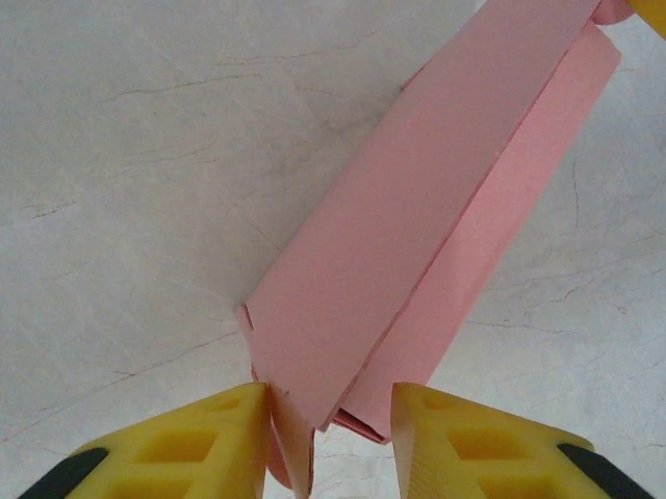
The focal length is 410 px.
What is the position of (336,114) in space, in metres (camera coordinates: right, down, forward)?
(0.005, -0.071, 0.214)

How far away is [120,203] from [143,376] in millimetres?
80

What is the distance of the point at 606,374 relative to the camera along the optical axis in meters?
0.280

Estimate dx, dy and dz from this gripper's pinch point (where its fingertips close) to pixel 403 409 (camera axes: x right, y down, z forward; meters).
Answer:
(0.014, -0.004, -0.013)

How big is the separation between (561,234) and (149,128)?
25.1 centimetres

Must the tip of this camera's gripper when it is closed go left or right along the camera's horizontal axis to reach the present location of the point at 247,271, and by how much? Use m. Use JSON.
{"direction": "left", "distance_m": 0.040}

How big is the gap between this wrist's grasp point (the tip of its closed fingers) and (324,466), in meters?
0.148

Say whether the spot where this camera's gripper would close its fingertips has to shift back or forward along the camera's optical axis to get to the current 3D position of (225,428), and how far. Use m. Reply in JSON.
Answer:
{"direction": "back", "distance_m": 0.024}

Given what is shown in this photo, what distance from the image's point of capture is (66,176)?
176mm

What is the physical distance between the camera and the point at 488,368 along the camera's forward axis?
0.249 m

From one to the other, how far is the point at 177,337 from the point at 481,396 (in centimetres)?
18.0

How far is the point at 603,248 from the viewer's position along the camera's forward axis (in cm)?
27.6

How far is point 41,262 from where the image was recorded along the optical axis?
0.174 metres

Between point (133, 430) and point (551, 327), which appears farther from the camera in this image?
point (551, 327)

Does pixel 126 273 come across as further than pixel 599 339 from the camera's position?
No

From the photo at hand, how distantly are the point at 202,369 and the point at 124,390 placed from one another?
1.38 inches

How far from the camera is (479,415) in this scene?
73 millimetres

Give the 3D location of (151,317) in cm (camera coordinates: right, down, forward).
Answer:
(-8.1, 3.1, 18.9)

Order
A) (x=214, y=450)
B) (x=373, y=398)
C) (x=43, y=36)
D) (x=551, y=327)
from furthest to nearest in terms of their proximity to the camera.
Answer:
(x=551, y=327) > (x=43, y=36) > (x=373, y=398) > (x=214, y=450)

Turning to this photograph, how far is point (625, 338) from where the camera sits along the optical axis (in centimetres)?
28.5

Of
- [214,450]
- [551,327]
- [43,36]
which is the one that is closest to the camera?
[214,450]

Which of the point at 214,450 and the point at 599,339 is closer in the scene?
the point at 214,450

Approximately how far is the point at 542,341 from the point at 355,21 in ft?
0.735

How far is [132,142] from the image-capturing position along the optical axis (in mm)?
184

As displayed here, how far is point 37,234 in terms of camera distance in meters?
0.173

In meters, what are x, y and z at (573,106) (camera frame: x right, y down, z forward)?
(0.078, -0.046, 0.128)

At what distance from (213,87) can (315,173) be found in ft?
0.209
